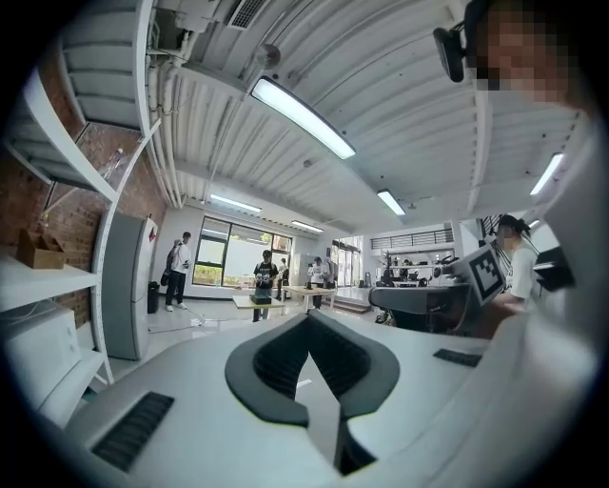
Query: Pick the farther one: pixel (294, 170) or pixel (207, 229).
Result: pixel (207, 229)
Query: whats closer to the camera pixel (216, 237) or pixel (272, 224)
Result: pixel (216, 237)
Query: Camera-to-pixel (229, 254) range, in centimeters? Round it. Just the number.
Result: 443
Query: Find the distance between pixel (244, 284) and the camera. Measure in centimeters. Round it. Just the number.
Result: 459
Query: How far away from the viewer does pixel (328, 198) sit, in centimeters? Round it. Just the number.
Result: 339
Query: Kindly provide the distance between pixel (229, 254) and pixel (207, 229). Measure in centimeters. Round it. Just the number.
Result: 109
